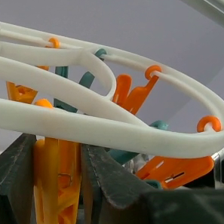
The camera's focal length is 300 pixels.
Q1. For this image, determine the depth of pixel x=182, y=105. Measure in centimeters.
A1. Around 90.8 cm.

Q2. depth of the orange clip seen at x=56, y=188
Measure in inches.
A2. Approximately 5.2 in.

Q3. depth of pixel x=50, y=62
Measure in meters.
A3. About 0.197 m.

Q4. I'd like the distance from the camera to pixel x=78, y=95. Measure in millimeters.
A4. Estimated at 139 mm.

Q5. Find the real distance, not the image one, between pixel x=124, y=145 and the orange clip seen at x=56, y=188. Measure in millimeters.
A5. Best guess: 37 mm.

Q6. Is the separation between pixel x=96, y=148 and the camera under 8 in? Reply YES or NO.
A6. YES

